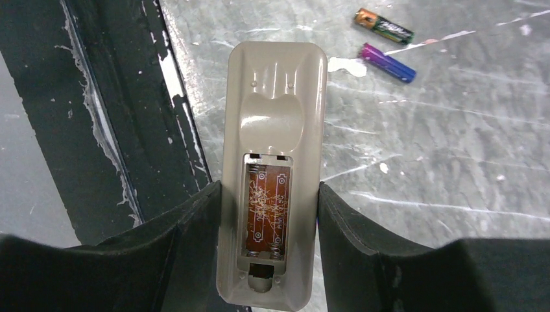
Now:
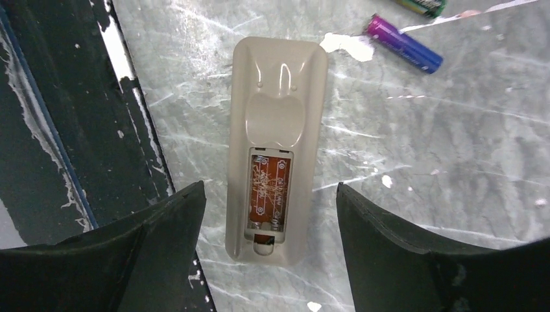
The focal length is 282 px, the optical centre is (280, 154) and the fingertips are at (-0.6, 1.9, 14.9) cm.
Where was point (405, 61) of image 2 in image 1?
[390, 75]
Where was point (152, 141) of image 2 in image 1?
[196, 145]
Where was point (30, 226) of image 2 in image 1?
[86, 225]
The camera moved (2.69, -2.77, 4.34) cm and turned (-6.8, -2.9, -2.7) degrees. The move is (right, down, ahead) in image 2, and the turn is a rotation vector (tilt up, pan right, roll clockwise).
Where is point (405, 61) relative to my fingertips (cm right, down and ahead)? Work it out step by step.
Match in image 1: (390, 75)
Lens distortion: small
With the camera's turn undone = (390, 75) rotated by (6.8, 2.9, 2.7) degrees = (416, 41)
Disparity in y = 41 − 61 = -20 px
Pixels from centre = 41 − 154 = -113 px
Depth = (focal length × move down − pixels from centre × move ahead) / disparity = (282 × (-2.77) − (-113) × 4.34) / (-20) = (-781.14 − (-490.42)) / (-20) = -290.72 / (-20) = 14.5 cm
Right of the camera = (x − centre x) × depth / focal length = (405 − 280) × 14.5 / 282 = 6.4 cm
Down from the camera = (y − centre y) × depth / focal length = (61 − 154) × 14.5 / 282 = -4.8 cm
Offset = (right, down, depth) − fingertips = (6.4, -4.8, 14.5) − (-0.6, 1.9, 14.9) = (7.0, -6.7, -0.4) cm
Is that point where the fingertips would close? no
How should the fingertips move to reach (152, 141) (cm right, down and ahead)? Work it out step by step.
Match in image 1: (196, 145)
Lens distortion: small
With the camera's turn undone = (196, 145) rotated by (6.8, 2.9, 2.7) degrees = (212, 108)
Disparity in x = 212 − 152 = 60 px
Pixels from centre = 212 − 280 = -68 px
Depth = (focal length × move right − pixels from centre × move ahead) / disparity = (282 × 2.69 − (-68) × 4.34) / 60 = (758.58 − (-295.12)) / 60 = 1053.7 / 60 = 17.6 cm
Right of the camera = (x − centre x) × depth / focal length = (152 − 280) × 17.6 / 282 = -8.0 cm
Down from the camera = (y − centre y) × depth / focal length = (141 − 154) × 17.6 / 282 = -0.8 cm
Offset = (right, down, depth) − fingertips = (-8.0, -0.8, 17.6) − (-0.6, 1.9, 14.9) = (-7.4, -2.7, 2.7) cm
Is that point where the fingertips would close? no
